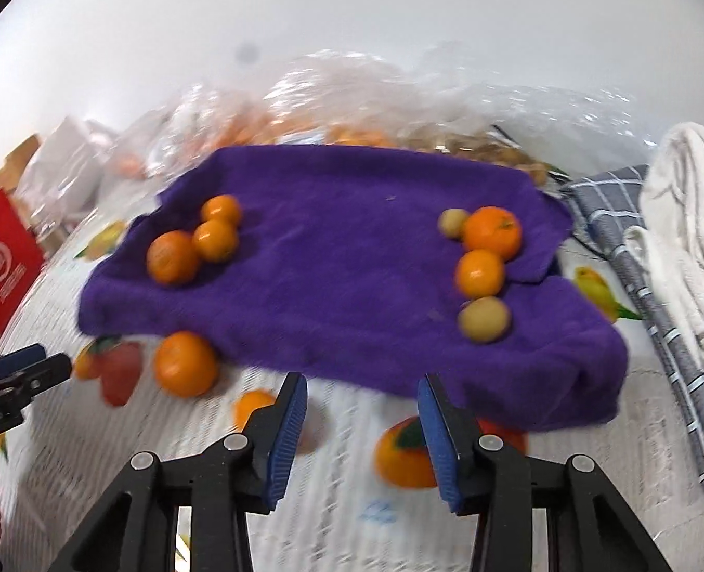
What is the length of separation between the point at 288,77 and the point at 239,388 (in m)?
0.35

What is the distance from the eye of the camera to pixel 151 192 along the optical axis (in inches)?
13.35

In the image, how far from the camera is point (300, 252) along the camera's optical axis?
238mm

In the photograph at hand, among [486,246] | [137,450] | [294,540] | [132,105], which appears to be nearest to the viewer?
[294,540]

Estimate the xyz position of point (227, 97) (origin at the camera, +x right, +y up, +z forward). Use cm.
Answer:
(-16.2, 24.6, 34.2)

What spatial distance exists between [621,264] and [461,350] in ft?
0.61

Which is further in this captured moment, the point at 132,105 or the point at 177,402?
the point at 132,105

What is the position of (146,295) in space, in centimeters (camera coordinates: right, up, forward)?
(-13.4, -0.4, 17.7)

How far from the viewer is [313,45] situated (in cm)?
32.1

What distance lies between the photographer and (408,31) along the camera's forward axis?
0.915 ft

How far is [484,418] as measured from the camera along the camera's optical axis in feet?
0.49

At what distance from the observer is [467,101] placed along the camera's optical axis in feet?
0.92

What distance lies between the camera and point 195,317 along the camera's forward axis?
169 mm

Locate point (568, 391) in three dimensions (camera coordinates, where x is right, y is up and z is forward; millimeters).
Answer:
(112, -54, 132)

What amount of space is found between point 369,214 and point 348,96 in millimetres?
167

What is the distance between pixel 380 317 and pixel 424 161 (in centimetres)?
16.4

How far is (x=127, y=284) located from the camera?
0.18 meters

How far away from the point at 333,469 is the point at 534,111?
1.072 feet

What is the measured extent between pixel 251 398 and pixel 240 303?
0.08 metres

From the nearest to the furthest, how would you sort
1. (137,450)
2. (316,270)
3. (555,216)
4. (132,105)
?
(137,450) → (316,270) → (555,216) → (132,105)

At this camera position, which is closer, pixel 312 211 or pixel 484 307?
pixel 484 307

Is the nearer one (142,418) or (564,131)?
(142,418)

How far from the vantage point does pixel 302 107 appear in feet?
1.07
